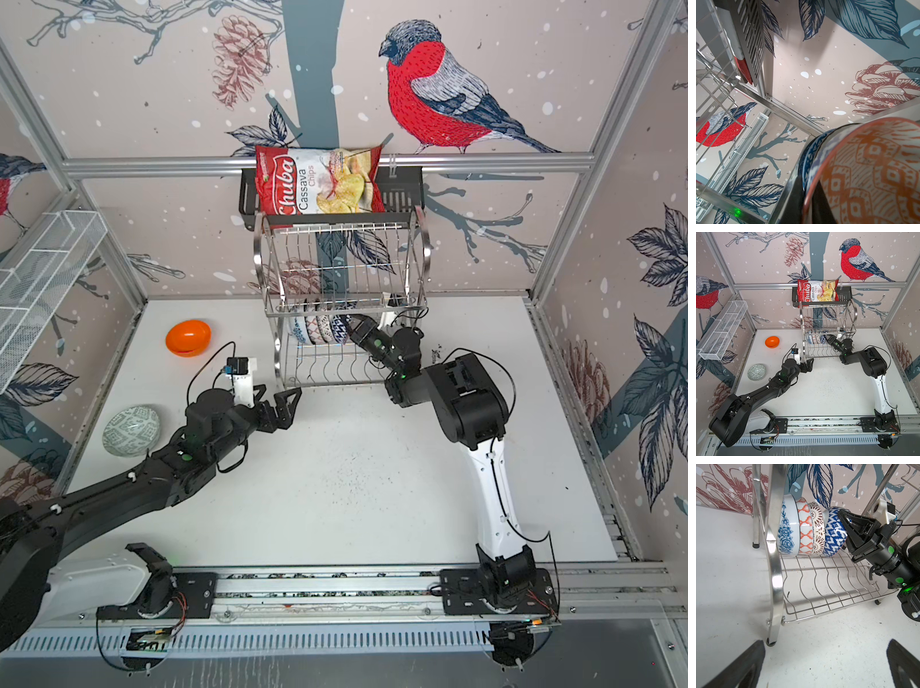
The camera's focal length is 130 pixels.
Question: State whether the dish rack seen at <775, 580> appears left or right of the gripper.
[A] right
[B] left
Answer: B

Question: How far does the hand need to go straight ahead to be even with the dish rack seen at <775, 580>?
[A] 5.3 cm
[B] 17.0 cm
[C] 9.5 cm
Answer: A

